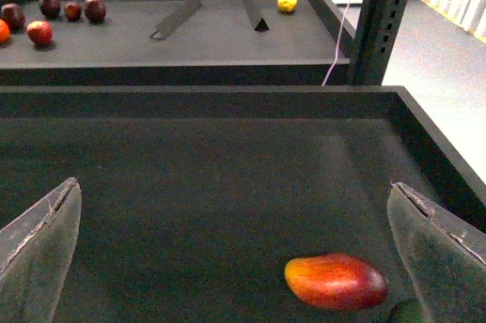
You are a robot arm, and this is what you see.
Suppose scene points in front of the lens get negative z values. Which object's z is the minimum of the two, the apple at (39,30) or the oblong orange-red fruit at (339,282)?

the apple

If you average the pixel positions of the apple and the oblong orange-red fruit at (339,282), is the result to the right or left of the oblong orange-red fruit at (339,282)?

left

Would a gripper starting at the right edge of the image have more or less risk of hitting the apple than one at the left edge?

less

Suppose a depth sensor's output is colored so far things are bright and near things are dark. Which of the apple or the oblong orange-red fruit at (339,282) shows up brighter?

the apple

